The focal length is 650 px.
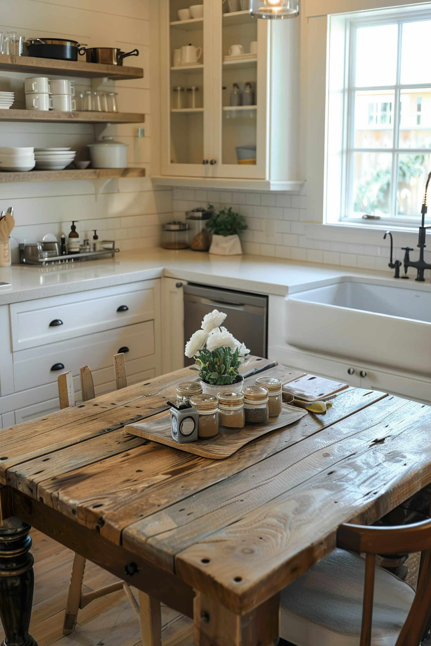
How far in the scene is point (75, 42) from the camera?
3536 millimetres

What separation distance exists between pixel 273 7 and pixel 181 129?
199 cm

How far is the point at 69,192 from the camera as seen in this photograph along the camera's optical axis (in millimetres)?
3972

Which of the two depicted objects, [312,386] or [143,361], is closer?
[312,386]

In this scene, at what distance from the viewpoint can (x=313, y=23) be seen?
3607 millimetres

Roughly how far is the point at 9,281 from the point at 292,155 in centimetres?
176

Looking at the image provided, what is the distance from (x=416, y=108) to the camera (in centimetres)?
350

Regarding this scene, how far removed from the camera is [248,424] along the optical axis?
1.87 meters

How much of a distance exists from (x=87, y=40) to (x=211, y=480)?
10.6ft

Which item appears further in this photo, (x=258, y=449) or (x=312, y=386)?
(x=312, y=386)

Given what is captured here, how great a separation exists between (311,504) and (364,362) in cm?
163

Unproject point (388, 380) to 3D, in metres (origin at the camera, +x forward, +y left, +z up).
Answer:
(2.89, -0.77, -0.25)

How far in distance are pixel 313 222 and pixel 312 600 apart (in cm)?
266

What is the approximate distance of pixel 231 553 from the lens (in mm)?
1240

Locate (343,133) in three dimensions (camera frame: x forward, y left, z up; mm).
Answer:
(3802, -748, 1110)

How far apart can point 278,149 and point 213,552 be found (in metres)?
2.87

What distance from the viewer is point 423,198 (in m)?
3.32

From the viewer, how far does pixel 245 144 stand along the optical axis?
12.3 feet

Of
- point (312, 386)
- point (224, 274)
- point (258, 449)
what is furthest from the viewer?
point (224, 274)

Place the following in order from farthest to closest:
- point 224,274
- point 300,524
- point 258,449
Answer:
point 224,274 → point 258,449 → point 300,524

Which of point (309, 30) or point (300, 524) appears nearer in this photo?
point (300, 524)

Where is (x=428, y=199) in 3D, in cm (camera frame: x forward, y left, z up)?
(353, -116, 67)

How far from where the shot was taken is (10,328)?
3062mm
